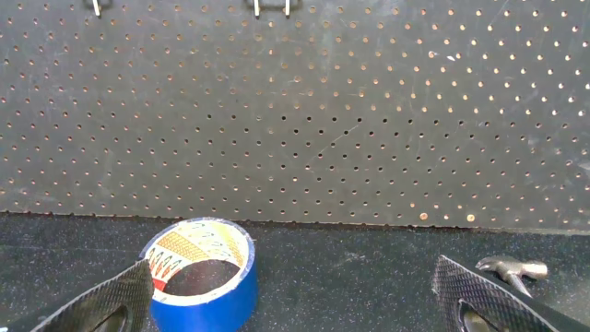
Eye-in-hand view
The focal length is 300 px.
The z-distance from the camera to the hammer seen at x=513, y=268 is 26.0cm.
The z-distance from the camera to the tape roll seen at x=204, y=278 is 27.6cm.
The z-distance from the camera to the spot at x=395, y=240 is 31.8cm.
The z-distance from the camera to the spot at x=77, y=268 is 28.7cm.
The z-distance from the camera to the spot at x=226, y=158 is 32.1cm.
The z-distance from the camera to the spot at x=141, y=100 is 30.7cm.
